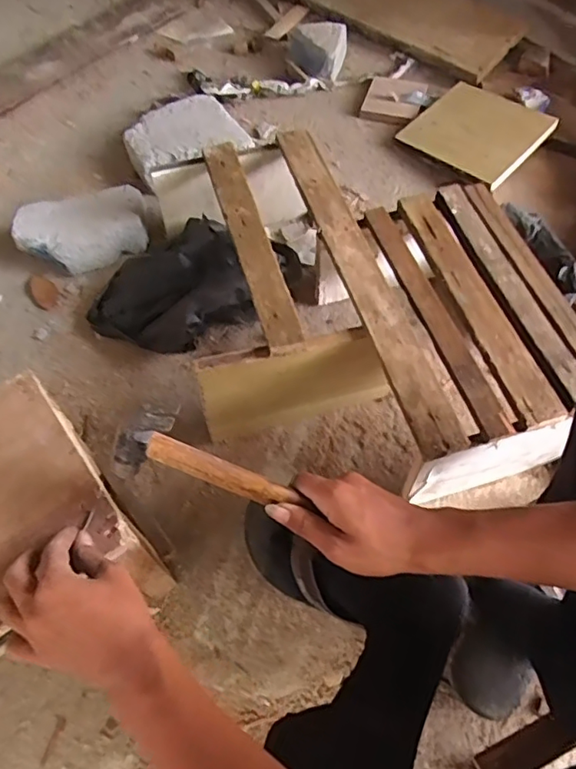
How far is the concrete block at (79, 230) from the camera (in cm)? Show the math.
Edge pixels: (11, 236), (145, 210)
Actual size: about 22.4 cm
Size in the image = sqrt((145 - 11)^2 + (236 - 210)^2) = 136 px
Focal length: about 560 px
Depth = focal length * actual size / size in the image = 560 * 22.4 / 136 = 92.2 cm
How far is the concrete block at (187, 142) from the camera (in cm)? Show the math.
Edge pixels: (130, 161), (234, 117)
Actual size: about 20.7 cm
Size in the image = sqrt((234 - 130)^2 + (161 - 117)^2) = 113 px
Depth = focal length * actual size / size in the image = 560 * 20.7 / 113 = 102.6 cm
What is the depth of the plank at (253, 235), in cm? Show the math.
Edge pixels: (219, 145), (289, 348)
Actual size: about 28.2 cm
Size in the image = sqrt((289 - 219)^2 + (348 - 145)^2) = 215 px
Depth = focal length * actual size / size in the image = 560 * 28.2 / 215 = 73.5 cm
